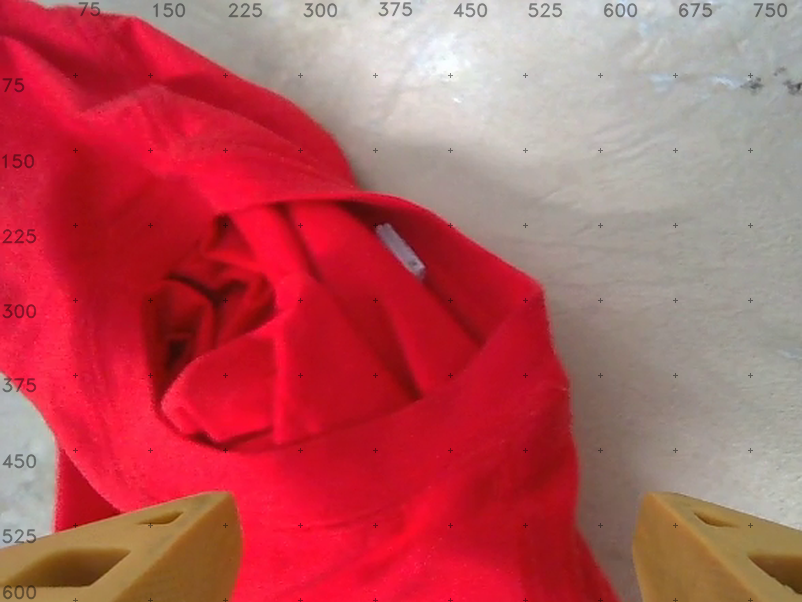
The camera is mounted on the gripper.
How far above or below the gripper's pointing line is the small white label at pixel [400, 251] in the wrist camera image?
Up: 1.6 centimetres.
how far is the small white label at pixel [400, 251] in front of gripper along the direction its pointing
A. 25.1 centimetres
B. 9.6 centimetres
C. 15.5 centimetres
B.
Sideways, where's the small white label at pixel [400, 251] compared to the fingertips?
Left: 1.2 centimetres.
